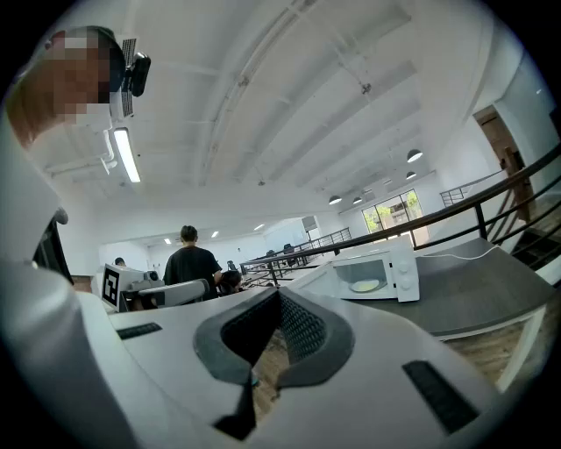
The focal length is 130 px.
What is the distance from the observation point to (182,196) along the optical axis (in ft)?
11.104

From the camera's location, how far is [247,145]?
3.127m

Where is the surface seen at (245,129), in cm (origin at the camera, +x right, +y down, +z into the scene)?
(-77.9, -217.3, 263.4)

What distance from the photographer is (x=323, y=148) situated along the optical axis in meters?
4.028

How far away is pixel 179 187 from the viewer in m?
3.365

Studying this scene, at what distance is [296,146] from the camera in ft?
12.332

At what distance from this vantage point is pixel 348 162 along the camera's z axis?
193.43 inches

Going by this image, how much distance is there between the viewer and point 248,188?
4553mm

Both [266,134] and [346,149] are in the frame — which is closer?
[266,134]

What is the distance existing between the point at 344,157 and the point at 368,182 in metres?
2.971

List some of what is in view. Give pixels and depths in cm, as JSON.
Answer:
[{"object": "microwave", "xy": [379, 272], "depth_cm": 69.5}, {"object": "plate", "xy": [365, 286], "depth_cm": 67.4}]

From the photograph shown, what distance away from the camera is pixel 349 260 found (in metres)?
0.661

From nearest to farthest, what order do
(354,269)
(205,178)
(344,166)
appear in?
(354,269) < (205,178) < (344,166)

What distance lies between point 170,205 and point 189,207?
1.903ft

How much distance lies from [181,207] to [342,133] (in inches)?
211.26

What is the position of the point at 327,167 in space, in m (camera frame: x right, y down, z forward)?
(1.899, -2.252, 4.878)

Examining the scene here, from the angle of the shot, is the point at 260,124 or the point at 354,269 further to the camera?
the point at 260,124

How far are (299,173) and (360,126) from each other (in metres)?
2.796
